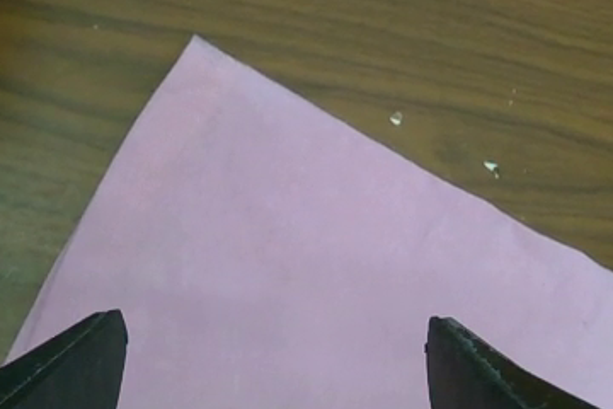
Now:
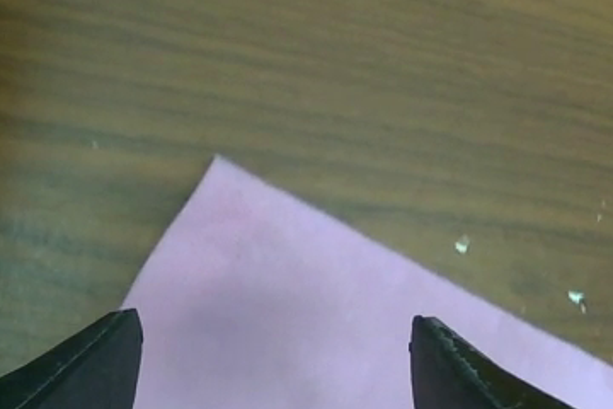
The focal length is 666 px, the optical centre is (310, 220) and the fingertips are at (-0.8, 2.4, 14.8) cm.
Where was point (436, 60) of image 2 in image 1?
out of view
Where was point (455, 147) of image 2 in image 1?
[391, 40]
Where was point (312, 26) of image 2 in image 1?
out of view
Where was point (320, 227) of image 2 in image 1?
[280, 97]
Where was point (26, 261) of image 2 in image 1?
[37, 116]
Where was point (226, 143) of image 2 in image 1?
[202, 27]
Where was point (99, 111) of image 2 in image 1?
out of view
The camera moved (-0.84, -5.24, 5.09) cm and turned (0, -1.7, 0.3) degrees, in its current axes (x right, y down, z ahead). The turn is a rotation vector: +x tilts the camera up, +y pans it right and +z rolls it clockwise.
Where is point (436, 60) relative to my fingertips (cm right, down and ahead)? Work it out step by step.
Match in image 1: out of view, so can't triangulate
Estimated depth ≈ 23.8 cm
Right of the camera = (x - centre x) * depth / focal length = (436 - 310) * 23.8 / 666 = 4.5 cm
Down from the camera = (y - centre y) * depth / focal length = (60 - 220) * 23.8 / 666 = -5.7 cm
Offset = (right, down, depth) - fingertips = (4.5, -5.7, 23.8) - (-0.8, 2.4, 14.8) = (5.3, -8.1, 9.0) cm
Would the fingertips close on that exact spot? no
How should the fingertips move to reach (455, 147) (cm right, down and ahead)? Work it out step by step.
Match in image 1: (391, 40)
Lens distortion: small
Without the rotation = (391, 40) rotated by (0, 1.7, -0.3) degrees = (410, 39)
Parallax in y = 39 - 147 = -108 px
Pixels from centre = 39 - 220 = -181 px
Depth = (focal length * move down - pixels from centre * move ahead) / parallax = (666 * (-5.24) - (-181) * 5.09) / (-108) = (-3489.84 - (-921.29)) / (-108) = -2568.55 / (-108) = 23.8 cm
Right of the camera = (x - centre x) * depth / focal length = (455 - 310) * 23.8 / 666 = 5.2 cm
Down from the camera = (y - centre y) * depth / focal length = (147 - 220) * 23.8 / 666 = -2.6 cm
Offset = (right, down, depth) - fingertips = (5.2, -2.6, 23.8) - (-0.8, 2.4, 14.8) = (6.0, -5.0, 9.0) cm
Would the fingertips close on that exact spot? no
